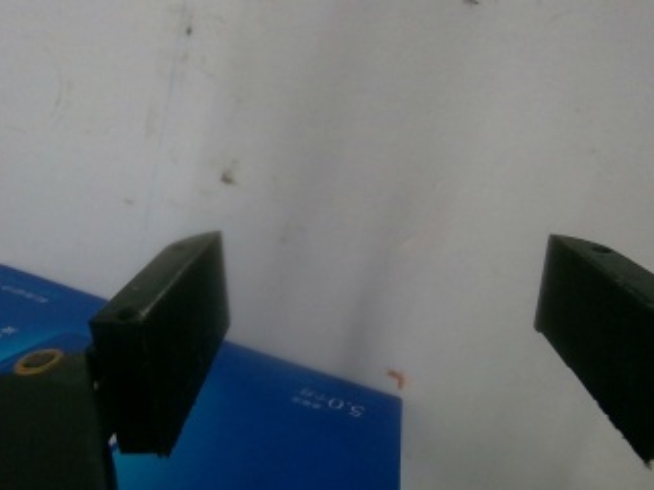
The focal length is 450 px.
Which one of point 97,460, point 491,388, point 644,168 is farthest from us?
point 491,388

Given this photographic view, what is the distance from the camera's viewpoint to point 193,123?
0.23 metres

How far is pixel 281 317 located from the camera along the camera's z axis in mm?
237

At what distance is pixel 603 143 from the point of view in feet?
0.65

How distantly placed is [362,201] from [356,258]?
29 millimetres

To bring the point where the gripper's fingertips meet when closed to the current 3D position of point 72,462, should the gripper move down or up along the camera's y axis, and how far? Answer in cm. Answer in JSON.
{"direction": "down", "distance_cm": 1.7}

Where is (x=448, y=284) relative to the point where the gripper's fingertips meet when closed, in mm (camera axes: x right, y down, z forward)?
(48, 12, 107)

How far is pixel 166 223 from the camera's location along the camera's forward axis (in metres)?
0.24

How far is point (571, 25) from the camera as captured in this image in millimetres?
194

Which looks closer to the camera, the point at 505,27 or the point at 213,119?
the point at 505,27

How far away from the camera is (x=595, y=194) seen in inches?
7.97

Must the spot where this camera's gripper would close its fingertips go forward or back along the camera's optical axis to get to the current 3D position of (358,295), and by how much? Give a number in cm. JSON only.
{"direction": "forward", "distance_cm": 11.5}

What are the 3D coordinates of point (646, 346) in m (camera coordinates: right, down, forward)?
(0.053, 0.017, 0.071)

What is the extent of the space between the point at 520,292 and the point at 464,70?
0.11 m

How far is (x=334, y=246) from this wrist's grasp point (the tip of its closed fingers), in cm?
11.4

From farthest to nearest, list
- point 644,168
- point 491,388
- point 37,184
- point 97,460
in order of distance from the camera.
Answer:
point 37,184 > point 491,388 > point 644,168 > point 97,460

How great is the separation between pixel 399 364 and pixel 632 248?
12.5 cm

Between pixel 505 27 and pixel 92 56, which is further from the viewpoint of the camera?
pixel 92 56

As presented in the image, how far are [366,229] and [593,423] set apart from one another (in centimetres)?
15.1

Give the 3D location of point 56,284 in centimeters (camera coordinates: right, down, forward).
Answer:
(-15.1, 2.2, 25.1)

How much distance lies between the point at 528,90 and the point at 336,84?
0.294ft

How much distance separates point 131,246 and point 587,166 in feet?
0.77

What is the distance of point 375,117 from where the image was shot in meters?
0.21

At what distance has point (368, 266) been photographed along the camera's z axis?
8.88 inches

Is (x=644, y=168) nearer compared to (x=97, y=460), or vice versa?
(x=97, y=460)

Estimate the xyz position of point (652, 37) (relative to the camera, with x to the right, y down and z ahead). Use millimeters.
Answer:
(143, -91, 189)

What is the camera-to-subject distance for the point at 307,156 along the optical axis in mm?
223
